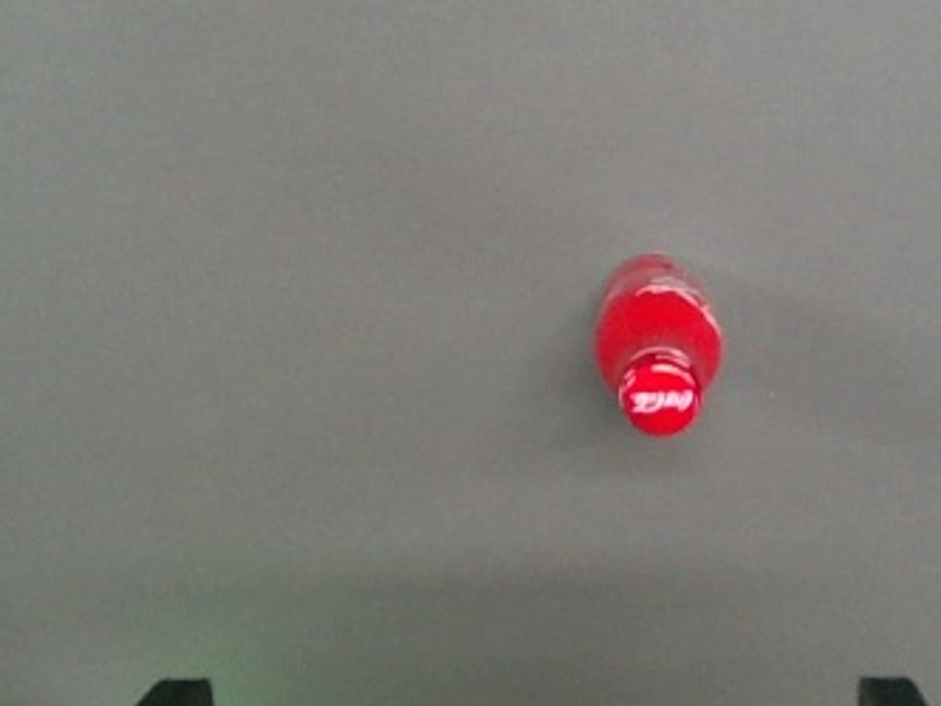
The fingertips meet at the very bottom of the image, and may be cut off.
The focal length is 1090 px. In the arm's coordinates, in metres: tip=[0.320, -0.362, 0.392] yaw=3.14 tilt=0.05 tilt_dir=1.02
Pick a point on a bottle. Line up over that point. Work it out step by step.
Bottle: pixel (657, 345)
Spot straight below the gripper: (592, 333)
Error right in the picture: about 0.025 m
Error up in the picture: about 0.003 m
Picture right, in the arm's axes = (cos(yaw), sin(yaw)) = (cos(3.14), sin(3.14)) = (-1.000, 0.002)
Picture up, in the arm's axes = (-sin(yaw), cos(yaw)) = (-0.002, -1.000)
Move = error right * picture right + error up * picture up = 0.025 * (-1.000, 0.002) + 0.003 * (-0.002, -1.000) = (-0.025, -0.003) m
New position = tip + move = (0.320, -0.362) + (-0.025, -0.003) = (0.295, -0.365) m
Length of the move = sqrt((-0.025)^2 + (-0.003)^2) = 0.025 m
Lined up before moving (within 0.02 m)? 0.025 >= 0.02, so no
